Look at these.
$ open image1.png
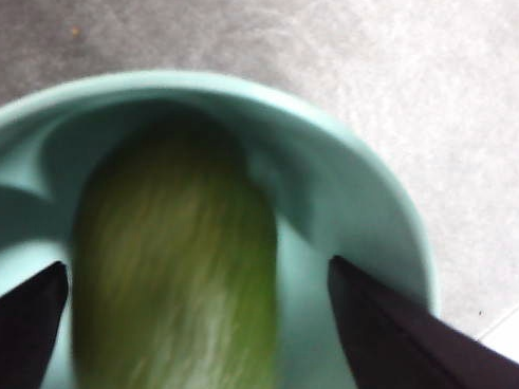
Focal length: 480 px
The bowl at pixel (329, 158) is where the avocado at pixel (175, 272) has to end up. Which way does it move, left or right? right
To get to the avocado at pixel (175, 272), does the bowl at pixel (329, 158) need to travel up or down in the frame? down
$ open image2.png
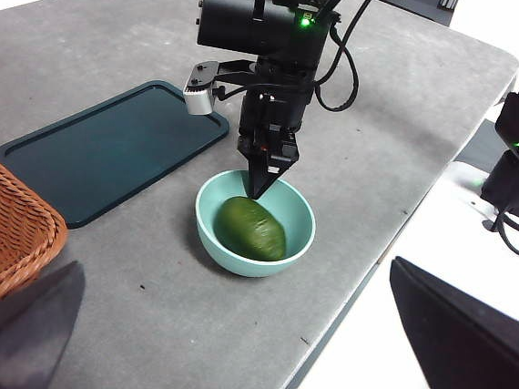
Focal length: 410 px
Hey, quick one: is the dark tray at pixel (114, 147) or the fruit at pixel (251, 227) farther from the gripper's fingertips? dark tray
